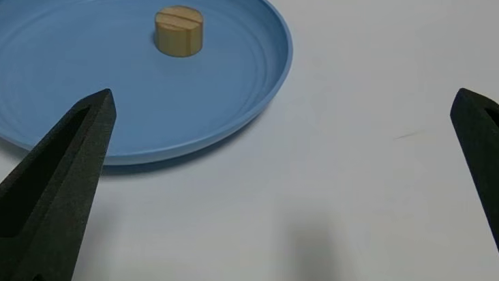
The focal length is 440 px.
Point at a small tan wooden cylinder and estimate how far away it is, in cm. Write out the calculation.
Pixel: (178, 31)
Edges: (178, 57), (179, 5)
Apparent size = sqrt((179 - 178)^2 + (57 - 5)^2) = 52 px
Physical size: about 3.5 cm
Depth = focal length * physical size / apparent size = 440 * 3.5 / 52 = 29.6 cm
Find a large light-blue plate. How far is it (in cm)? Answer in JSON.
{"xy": [29, 78], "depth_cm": 26.7}
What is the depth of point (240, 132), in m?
0.256
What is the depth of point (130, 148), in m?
0.235
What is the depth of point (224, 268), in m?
0.195
